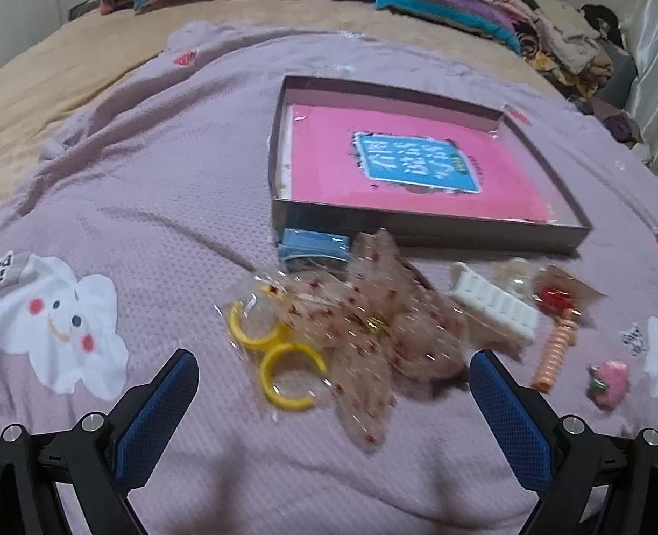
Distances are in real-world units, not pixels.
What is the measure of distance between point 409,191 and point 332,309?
162 millimetres

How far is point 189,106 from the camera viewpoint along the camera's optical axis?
1.067 ft

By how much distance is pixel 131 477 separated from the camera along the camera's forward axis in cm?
5.7

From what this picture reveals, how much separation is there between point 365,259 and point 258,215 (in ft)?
0.35

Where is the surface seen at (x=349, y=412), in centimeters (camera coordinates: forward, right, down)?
(15.5, 1.0, 7.2)

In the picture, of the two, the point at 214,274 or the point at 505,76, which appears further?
the point at 505,76

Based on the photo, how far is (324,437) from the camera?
0.536 ft

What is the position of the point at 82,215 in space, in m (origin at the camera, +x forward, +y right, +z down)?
(0.225, -0.212, -0.044)

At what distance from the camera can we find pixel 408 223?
225 millimetres

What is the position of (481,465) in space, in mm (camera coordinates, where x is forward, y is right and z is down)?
(159, 92, 121)

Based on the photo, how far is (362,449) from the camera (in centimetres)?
16.1

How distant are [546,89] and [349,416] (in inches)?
39.67

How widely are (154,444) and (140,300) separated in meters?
0.15

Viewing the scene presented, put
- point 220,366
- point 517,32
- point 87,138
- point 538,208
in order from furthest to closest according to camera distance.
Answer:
point 517,32 > point 538,208 > point 87,138 > point 220,366

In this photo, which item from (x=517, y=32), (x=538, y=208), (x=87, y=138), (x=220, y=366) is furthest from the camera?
(x=517, y=32)

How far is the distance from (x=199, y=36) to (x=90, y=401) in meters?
0.60

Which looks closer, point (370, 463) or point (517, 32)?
point (370, 463)

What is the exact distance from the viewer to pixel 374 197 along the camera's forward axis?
0.907 feet

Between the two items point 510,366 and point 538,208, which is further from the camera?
point 538,208

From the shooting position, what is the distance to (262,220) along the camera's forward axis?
249 millimetres

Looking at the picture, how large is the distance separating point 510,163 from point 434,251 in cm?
22.1

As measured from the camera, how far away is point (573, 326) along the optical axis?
210mm

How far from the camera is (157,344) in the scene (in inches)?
7.13
